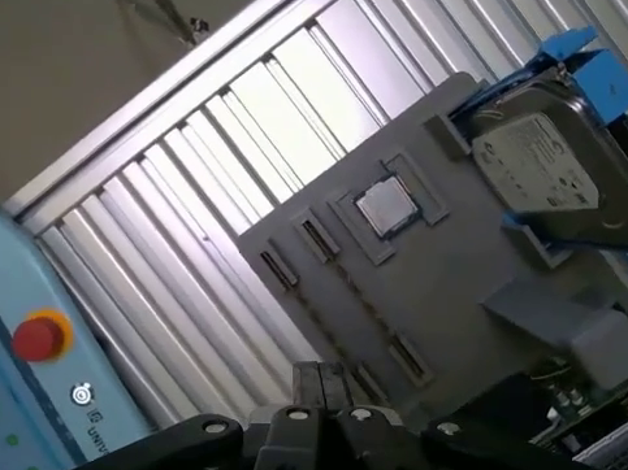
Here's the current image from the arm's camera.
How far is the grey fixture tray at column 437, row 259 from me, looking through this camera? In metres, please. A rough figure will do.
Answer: Roughly 0.37 metres from the viewpoint.
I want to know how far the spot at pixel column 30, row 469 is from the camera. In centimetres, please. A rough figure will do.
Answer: Its depth is about 36 centimetres.
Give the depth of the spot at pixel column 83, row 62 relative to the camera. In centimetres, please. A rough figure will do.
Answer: Maybe 114 centimetres.
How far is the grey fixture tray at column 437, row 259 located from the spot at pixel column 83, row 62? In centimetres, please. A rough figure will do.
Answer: Straight line: 106 centimetres.
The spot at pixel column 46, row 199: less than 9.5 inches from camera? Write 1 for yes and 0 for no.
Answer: 0
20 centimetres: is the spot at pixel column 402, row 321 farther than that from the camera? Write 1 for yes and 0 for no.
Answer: 1
